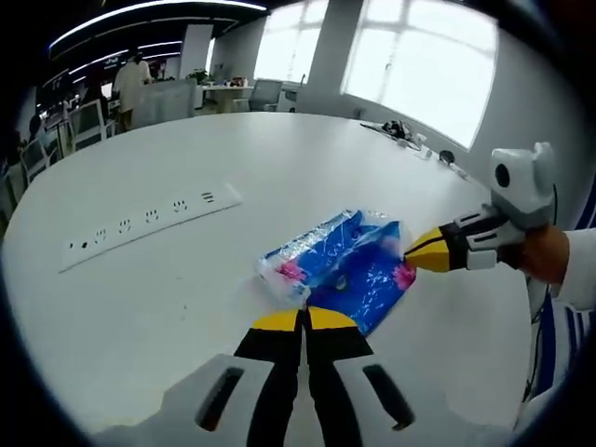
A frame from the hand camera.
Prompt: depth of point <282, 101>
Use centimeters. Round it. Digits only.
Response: 255

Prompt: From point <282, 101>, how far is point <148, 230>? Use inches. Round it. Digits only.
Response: 118

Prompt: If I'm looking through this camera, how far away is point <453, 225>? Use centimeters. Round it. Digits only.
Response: 16

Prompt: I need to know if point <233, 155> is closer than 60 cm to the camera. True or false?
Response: true

